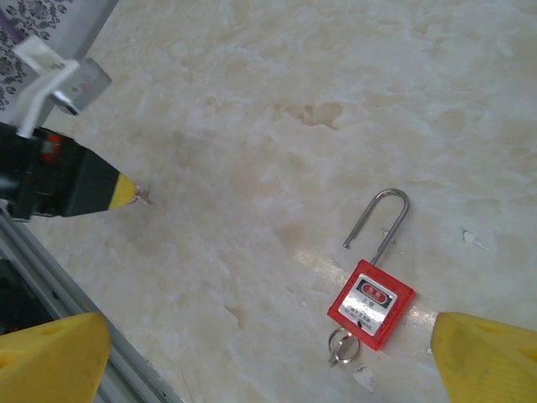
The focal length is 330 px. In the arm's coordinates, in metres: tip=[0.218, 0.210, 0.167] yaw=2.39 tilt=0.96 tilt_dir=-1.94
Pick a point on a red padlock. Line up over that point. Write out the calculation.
Red padlock: at (373, 300)
Where the gripper would land: (374, 339)
Gap right in the image ≈ 0.003 m
Gap up in the image ≈ 0.023 m
Image right, in the arm's axes = (cos(yaw), sin(yaw)) = (cos(2.39), sin(2.39)) = (-0.731, 0.683)
Image up, in the arm's axes = (-sin(yaw), cos(yaw)) = (-0.683, -0.731)
Move = gap right × image right + gap up × image up = 0.003 × (-0.731, 0.683) + 0.023 × (-0.683, -0.731) = (-0.018, -0.015) m
Goal = tip + move = (0.218, 0.210) + (-0.018, -0.015) = (0.200, 0.195) m
Length of the move = √((-0.018)² + (-0.015)²) = 0.023 m
Lined up already (within 0.02 m)? 0.023 ≥ 0.02, so no
